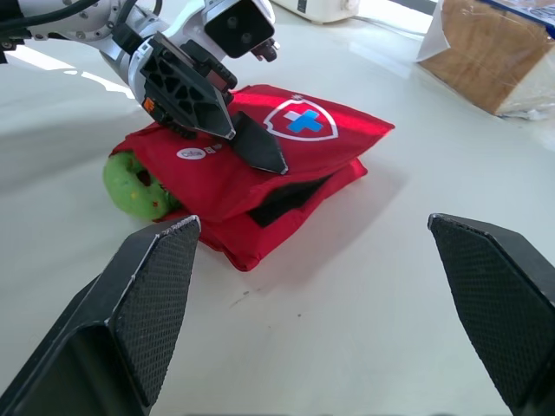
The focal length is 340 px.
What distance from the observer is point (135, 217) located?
0.255 m

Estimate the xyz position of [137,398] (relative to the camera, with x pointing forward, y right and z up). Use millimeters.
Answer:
(65, -28, -37)

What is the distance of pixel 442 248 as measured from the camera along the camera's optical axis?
9.5 cm

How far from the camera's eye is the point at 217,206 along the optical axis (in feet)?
0.723

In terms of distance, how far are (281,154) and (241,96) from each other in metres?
0.091

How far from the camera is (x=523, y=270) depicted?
0.065 meters

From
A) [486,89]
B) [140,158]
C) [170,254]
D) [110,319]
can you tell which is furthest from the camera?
[486,89]

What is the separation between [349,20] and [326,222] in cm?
49.6

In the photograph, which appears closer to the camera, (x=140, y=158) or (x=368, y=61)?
(x=140, y=158)

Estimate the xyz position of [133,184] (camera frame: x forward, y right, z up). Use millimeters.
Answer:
(238, -105, 18)

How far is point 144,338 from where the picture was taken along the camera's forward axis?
0.213 feet

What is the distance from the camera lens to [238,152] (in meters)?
0.252

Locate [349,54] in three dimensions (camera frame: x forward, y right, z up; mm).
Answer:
(506, 106, 235)

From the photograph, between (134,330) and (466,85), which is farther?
(466,85)

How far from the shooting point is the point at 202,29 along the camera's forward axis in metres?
0.243

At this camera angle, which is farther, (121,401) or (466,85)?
(466,85)

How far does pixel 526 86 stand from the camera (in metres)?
0.394

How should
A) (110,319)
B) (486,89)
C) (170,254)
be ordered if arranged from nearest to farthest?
(110,319) → (170,254) → (486,89)

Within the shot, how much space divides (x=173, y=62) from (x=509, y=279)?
0.697 feet

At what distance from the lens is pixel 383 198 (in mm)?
293

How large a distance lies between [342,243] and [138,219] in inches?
6.17

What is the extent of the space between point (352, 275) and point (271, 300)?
60mm

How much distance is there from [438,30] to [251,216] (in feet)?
1.398
